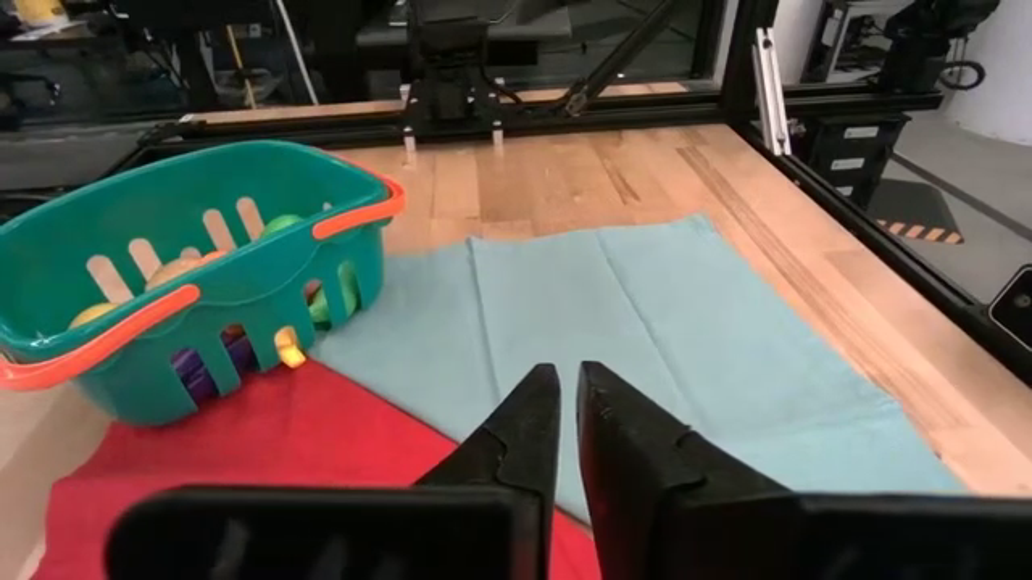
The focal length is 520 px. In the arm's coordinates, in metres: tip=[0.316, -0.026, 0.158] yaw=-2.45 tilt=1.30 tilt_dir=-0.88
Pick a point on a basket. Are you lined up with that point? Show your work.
Basket: at (163, 345)
Spot straight below the gripper: below the image
Error right in the image ~ -0.196 m
Error up in the image ~ 0.125 m
Image right, in the arm's axes = (cos(yaw), sin(yaw)) = (cos(-2.45), sin(-2.45)) = (-0.770, -0.638)
Image up, in the arm's axes = (-sin(yaw), cos(yaw)) = (0.638, -0.770)
Move = error right * image right + error up * image up = -0.196 * (-0.770, -0.638) + 0.125 * (0.638, -0.770) = (0.231, 0.029) m
Goal = tip + move = (0.316, -0.026) + (0.231, 0.029) = (0.547, 0.003) m
Length of the move = sqrt(0.231**2 + 0.029**2) = 0.233 m
Lined up (within 0.02 m)? 0.233 >= 0.02, so no
